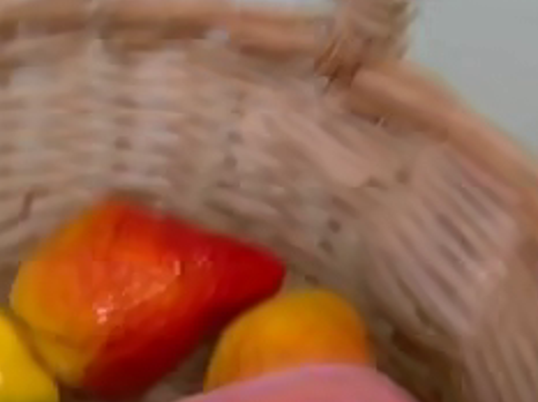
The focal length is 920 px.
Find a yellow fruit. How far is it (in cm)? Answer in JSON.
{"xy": [301, 326], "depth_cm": 21.5}
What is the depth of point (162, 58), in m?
0.239
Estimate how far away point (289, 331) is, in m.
0.214
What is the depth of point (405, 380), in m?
0.248
